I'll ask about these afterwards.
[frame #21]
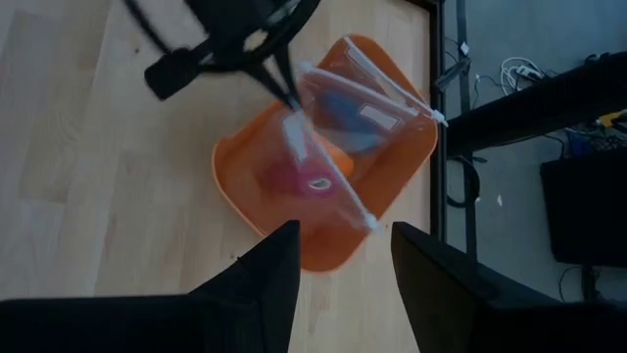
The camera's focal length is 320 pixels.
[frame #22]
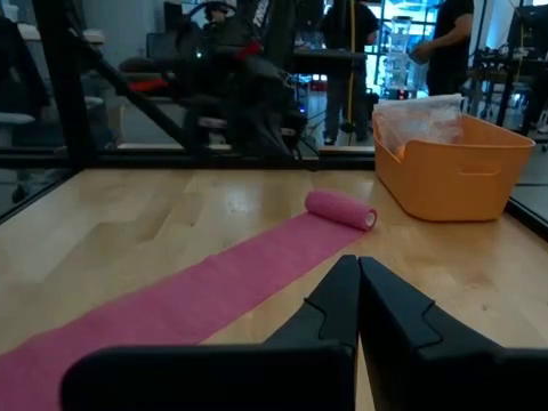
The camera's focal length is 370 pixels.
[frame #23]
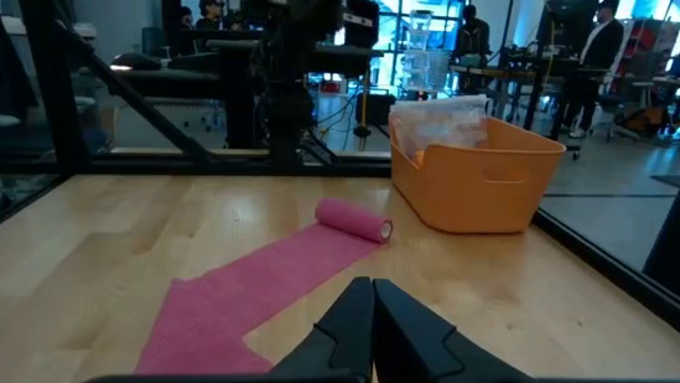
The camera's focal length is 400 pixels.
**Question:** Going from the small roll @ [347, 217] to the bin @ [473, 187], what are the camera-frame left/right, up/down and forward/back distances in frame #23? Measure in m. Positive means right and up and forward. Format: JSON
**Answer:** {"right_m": 0.157, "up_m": 0.037, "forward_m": -0.012}

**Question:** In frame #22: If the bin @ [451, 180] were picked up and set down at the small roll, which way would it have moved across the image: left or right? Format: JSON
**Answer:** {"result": "left"}

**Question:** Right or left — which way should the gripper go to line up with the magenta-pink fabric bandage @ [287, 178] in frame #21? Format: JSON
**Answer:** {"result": "left"}

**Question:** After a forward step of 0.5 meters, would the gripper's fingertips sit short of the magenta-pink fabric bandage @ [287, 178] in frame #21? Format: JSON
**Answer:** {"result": false}

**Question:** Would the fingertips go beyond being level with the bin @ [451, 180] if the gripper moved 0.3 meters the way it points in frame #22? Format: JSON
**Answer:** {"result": false}

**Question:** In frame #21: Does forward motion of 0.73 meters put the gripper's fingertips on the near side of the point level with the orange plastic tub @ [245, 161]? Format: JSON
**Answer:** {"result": false}

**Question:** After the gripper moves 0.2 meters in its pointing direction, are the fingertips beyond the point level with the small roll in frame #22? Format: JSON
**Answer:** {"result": false}

